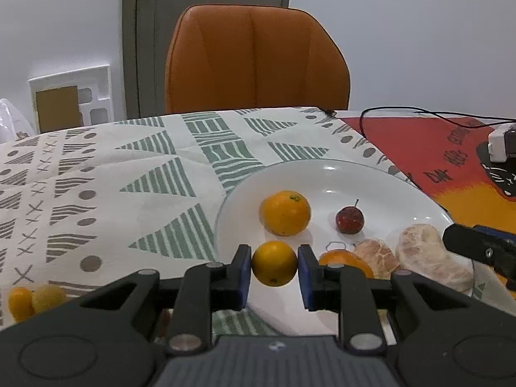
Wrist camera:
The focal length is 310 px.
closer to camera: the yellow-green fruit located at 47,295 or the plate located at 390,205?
The yellow-green fruit
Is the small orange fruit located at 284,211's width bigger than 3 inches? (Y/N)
N
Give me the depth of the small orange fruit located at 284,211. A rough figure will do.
25 centimetres
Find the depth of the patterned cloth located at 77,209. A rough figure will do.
25 centimetres
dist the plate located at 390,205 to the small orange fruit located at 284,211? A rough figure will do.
11 centimetres
